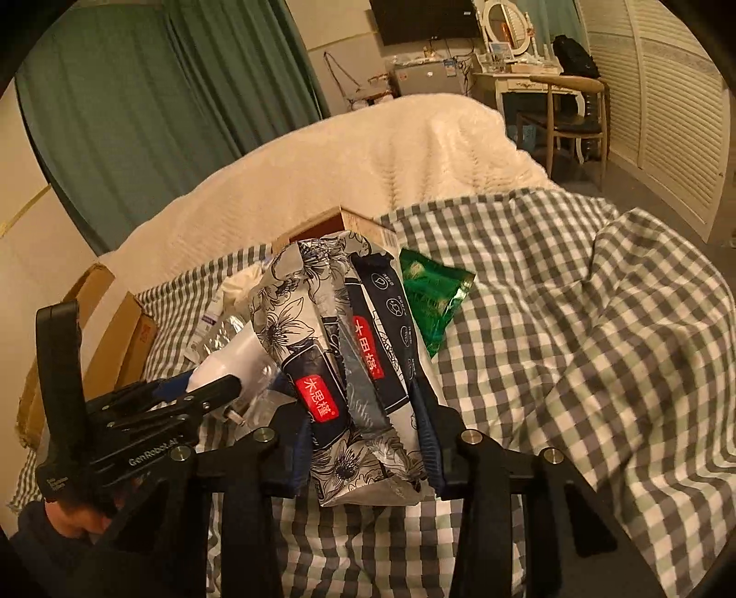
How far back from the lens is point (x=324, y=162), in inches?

16.3in from the camera.

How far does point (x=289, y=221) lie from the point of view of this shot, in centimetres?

Looks like 37.5cm.

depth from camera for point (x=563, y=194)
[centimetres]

The depth is 23.7cm.

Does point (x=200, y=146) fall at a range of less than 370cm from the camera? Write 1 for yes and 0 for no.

1

